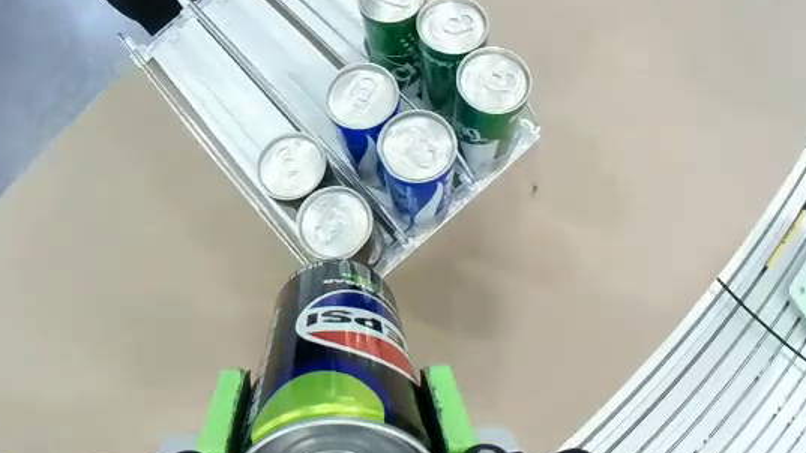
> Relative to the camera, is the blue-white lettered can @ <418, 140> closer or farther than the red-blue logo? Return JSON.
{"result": "farther"}
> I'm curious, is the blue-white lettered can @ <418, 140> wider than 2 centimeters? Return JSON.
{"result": true}
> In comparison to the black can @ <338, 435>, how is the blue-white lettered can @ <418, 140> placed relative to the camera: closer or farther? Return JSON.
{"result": "farther"}
